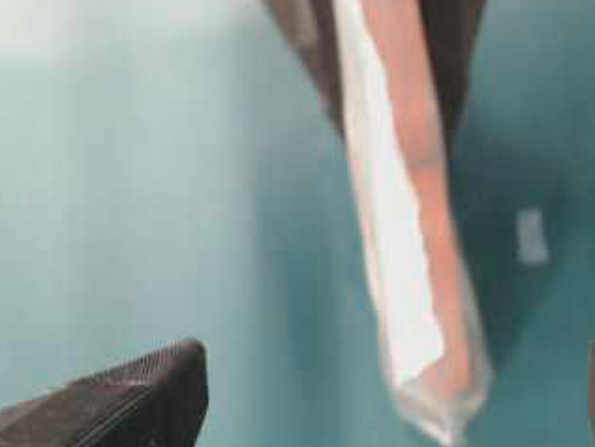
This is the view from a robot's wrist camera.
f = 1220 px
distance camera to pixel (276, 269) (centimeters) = 42
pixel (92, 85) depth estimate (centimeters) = 45
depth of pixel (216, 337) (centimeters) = 41
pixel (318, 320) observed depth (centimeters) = 41
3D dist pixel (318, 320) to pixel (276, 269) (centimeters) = 2
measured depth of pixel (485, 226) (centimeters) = 41
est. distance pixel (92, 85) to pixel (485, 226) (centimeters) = 15
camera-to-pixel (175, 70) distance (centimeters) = 45
